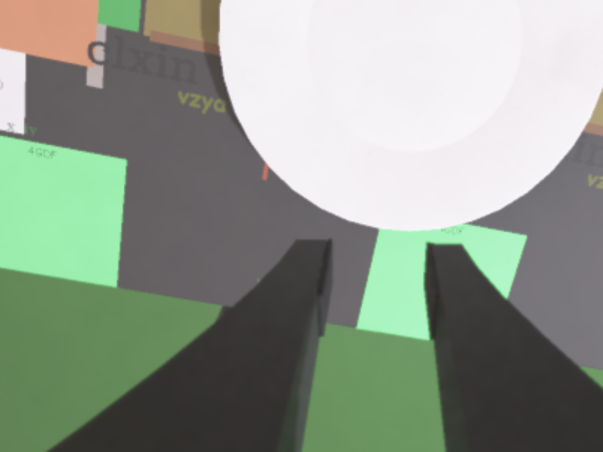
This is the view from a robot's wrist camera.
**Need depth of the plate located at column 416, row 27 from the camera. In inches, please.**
12.8 inches

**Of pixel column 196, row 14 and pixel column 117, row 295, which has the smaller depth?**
pixel column 196, row 14

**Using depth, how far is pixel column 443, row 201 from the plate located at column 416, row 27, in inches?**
4.5 inches

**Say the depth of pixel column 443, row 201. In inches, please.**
13.9 inches

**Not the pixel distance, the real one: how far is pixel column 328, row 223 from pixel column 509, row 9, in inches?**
7.2 inches

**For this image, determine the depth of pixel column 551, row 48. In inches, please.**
12.4 inches

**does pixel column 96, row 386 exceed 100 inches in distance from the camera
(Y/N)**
N

